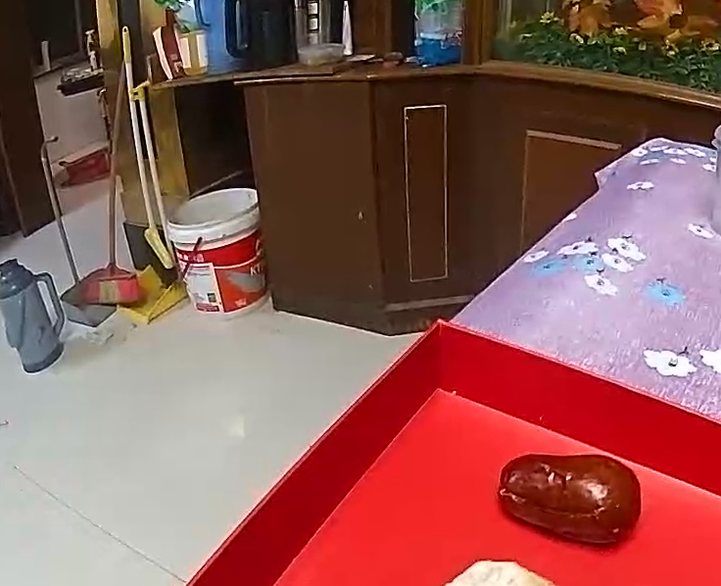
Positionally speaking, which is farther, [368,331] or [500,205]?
[368,331]

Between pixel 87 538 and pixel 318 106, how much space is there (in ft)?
3.70

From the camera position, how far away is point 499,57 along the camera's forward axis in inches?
54.32

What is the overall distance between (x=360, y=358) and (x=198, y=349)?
514mm

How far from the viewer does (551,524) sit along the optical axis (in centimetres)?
17.7

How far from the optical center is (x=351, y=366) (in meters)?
1.58

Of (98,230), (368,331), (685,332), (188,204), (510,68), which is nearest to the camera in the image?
(685,332)

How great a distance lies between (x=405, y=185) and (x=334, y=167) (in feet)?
0.61

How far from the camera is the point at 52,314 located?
6.103ft

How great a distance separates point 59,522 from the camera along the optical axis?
4.087ft

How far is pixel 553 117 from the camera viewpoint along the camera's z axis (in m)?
1.31

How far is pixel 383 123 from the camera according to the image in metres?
1.42

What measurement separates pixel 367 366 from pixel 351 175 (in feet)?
1.62

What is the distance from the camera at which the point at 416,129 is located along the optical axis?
1.44 metres

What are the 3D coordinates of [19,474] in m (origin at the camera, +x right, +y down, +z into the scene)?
(-0.963, 0.406, 1.412)

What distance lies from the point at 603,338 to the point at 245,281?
163.5 centimetres

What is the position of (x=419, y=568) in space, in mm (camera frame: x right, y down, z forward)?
(17, 87, 178)

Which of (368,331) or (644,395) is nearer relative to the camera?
(644,395)

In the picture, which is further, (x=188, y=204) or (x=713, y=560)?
(x=188, y=204)

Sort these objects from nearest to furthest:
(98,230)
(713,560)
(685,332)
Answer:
(713,560) < (685,332) < (98,230)

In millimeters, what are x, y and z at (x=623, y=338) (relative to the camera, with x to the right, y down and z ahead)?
(138, 21, 298)

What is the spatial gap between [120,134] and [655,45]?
5.399ft

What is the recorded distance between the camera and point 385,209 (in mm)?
1527
